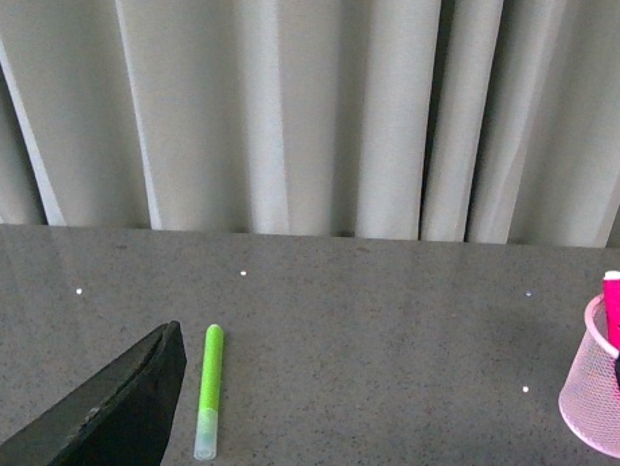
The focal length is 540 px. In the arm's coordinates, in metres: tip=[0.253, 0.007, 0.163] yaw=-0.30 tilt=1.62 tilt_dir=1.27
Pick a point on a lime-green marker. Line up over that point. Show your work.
Lime-green marker: pixel (210, 376)
Going straight down, the gripper lands: below the picture
Offset right in the picture ≈ -0.114 m
Offset up in the picture ≈ 0.259 m
Picture right, in the arm's axes = (cos(yaw), sin(yaw)) = (cos(-0.30), sin(-0.30)) = (0.955, -0.296)
Picture up, in the arm's axes = (-sin(yaw), cos(yaw)) = (0.296, 0.955)
Move = offset right * picture right + offset up * picture up = -0.114 * (0.955, -0.296) + 0.259 * (0.296, 0.955) = (-0.032, 0.281) m
Goal = tip + move = (0.253, 0.007) + (-0.032, 0.281) = (0.221, 0.288) m
Length of the move = sqrt((-0.032)^2 + 0.281^2) = 0.283 m
Lined up to begin with (within 0.02 m)? 0.283 >= 0.02, so no
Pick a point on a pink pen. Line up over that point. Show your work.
Pink pen: pixel (613, 282)
Going straight down, the gripper lands: below the picture
Offset right in the picture ≈ 0.194 m
Offset up in the picture ≈ 0.254 m
Picture right, in the arm's axes = (cos(yaw), sin(yaw)) = (cos(-0.30), sin(-0.30)) = (0.955, -0.296)
Picture up, in the arm's axes = (-sin(yaw), cos(yaw)) = (0.296, 0.955)
Move = offset right * picture right + offset up * picture up = 0.194 * (0.955, -0.296) + 0.254 * (0.296, 0.955) = (0.260, 0.185) m
Goal = tip + move = (0.253, 0.007) + (0.260, 0.185) = (0.513, 0.192) m
Length of the move = sqrt(0.260^2 + 0.185^2) = 0.319 m
Lined up to begin with (within 0.02 m)? 0.319 >= 0.02, so no
